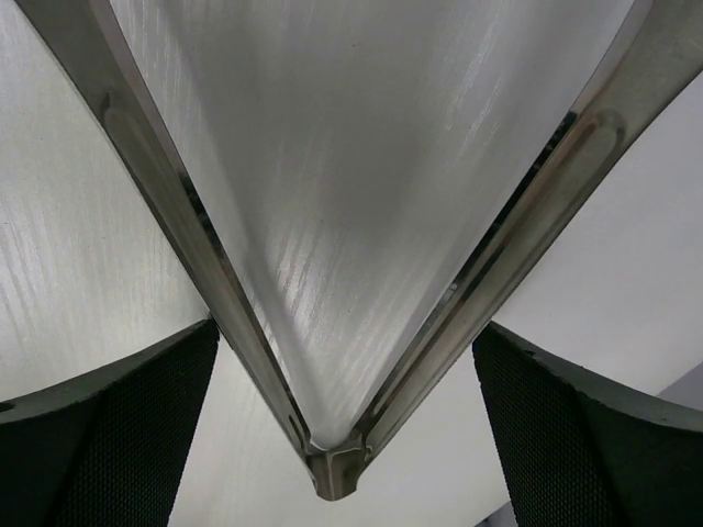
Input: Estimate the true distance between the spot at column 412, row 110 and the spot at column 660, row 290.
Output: 11.3 centimetres
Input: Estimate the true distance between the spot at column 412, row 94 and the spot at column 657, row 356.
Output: 15.6 centimetres
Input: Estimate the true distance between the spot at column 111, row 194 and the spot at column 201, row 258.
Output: 2.8 centimetres
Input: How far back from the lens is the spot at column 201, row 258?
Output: 12.3 centimetres
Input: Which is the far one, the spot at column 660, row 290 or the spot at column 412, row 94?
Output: the spot at column 660, row 290
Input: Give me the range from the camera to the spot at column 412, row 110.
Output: 10.0 centimetres
